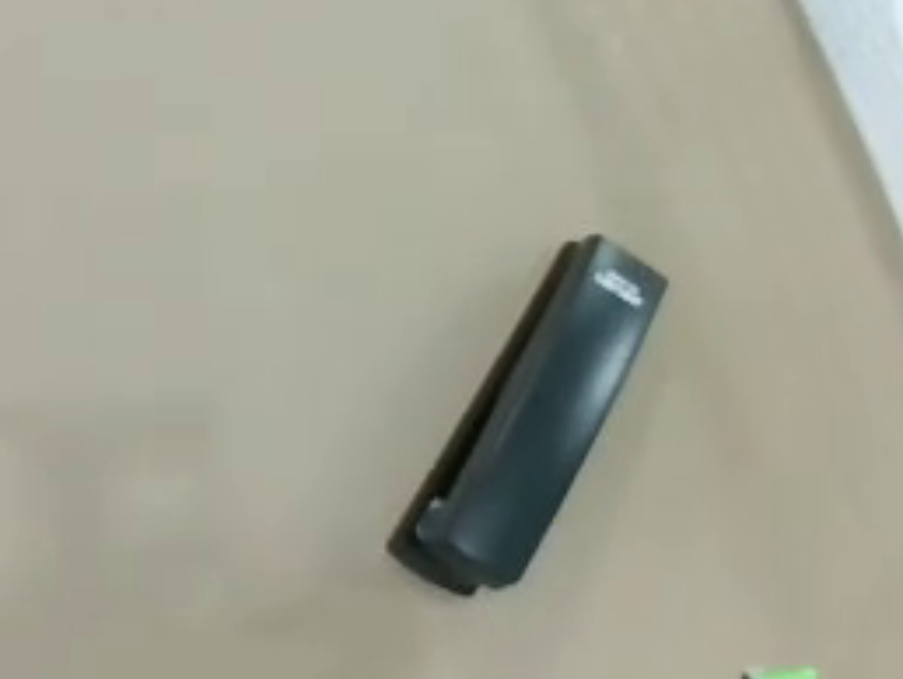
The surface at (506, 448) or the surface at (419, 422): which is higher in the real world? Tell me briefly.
It's the surface at (506, 448).
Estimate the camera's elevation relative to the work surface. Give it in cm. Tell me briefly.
It's 40.6 centimeters up.
